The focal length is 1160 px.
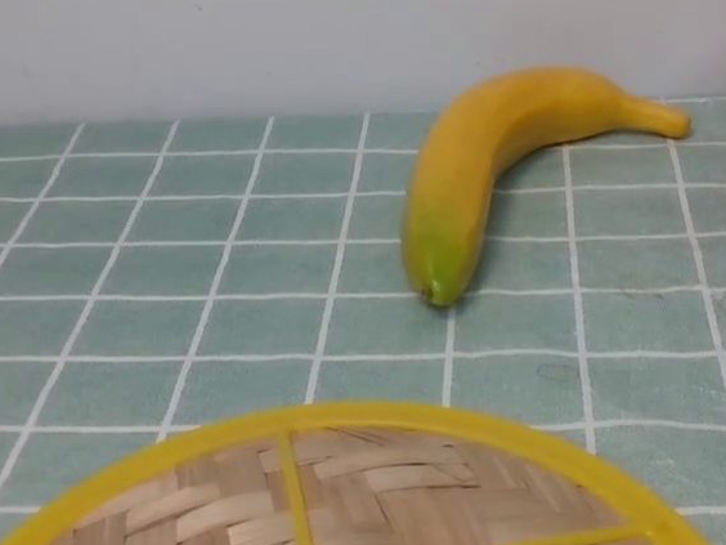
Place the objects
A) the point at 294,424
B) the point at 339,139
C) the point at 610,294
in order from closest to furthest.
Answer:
the point at 294,424 → the point at 610,294 → the point at 339,139

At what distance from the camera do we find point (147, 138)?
0.560m

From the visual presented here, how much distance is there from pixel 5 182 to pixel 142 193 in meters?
0.067

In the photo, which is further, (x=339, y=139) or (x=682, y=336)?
(x=339, y=139)

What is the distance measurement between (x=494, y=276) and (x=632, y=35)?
0.558 ft

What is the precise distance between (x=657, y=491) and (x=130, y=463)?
0.512 ft

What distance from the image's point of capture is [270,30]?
1.810 ft

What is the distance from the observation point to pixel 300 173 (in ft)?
1.706

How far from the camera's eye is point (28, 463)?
1.219 feet

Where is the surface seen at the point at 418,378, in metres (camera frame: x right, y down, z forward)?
(0.019, 0.036, 0.392)

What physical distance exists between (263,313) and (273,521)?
0.131 m

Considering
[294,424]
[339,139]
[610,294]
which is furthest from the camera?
[339,139]

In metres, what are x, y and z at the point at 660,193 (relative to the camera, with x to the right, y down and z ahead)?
(0.123, -0.032, 0.480)

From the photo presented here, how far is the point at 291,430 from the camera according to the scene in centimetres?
35.0

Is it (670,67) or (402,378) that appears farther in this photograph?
(670,67)

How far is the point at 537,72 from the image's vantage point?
50.9cm

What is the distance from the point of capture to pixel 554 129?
0.509 meters

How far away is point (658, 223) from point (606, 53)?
12.1 centimetres

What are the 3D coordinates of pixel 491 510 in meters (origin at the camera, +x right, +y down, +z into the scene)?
(0.035, 0.064, 0.309)

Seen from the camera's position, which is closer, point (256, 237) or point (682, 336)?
point (682, 336)

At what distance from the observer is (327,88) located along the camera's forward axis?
568 mm

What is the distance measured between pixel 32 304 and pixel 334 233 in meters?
0.121

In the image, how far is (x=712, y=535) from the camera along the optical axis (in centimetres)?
32.2
